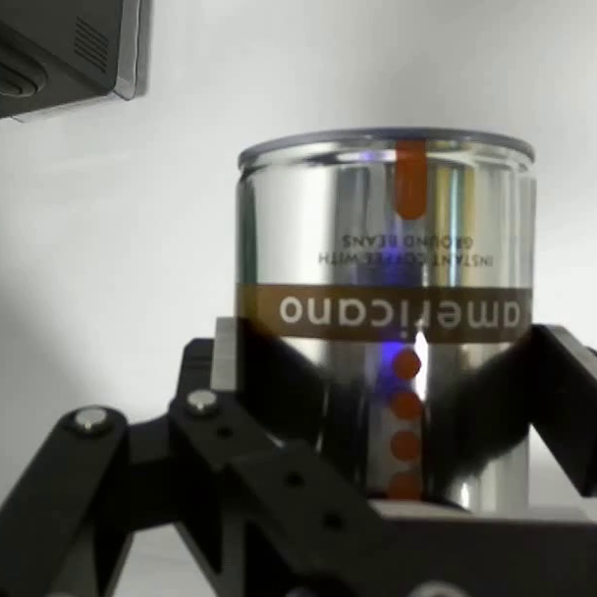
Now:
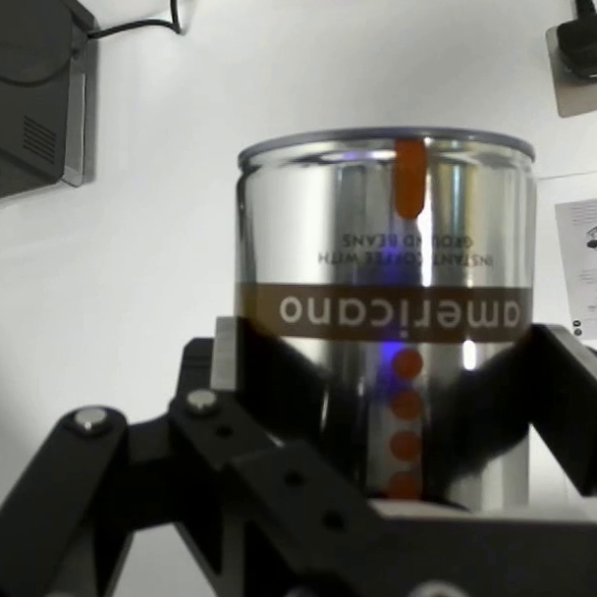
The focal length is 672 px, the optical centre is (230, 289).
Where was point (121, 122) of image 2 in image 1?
[178, 29]
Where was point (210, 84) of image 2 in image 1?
out of view
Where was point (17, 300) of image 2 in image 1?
[59, 219]
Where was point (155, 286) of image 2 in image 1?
[208, 213]
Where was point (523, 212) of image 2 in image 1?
moved
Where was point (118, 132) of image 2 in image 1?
[174, 40]
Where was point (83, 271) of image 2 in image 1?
[131, 192]
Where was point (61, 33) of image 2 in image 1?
out of view
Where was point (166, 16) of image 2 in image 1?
out of view
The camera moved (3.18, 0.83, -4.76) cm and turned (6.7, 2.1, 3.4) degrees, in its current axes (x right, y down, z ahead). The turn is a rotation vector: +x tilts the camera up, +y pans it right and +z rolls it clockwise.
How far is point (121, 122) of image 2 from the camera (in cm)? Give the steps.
Match in image 1: (178, 29)
Lens distortion: small
Corrected for the turn = (178, 29) rotated by (-6.7, -2.1, -3.4) degrees = (143, 119)
Disparity in x = 143 - 121 = 22 px
Pixels from centre = 143 - 230 = -87 px
Depth = (focal length * move right - pixels from centre * move ahead) / disparity = (672 * 3.18 - (-87) * (-4.76)) / 22 = (2136.96 - 414.12) / 22 = 1722.84 / 22 = 78.3 cm
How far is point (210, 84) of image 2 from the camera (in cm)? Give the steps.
Match in image 1: out of view, so can't triangulate
Depth by eye ≈ 74.9 cm
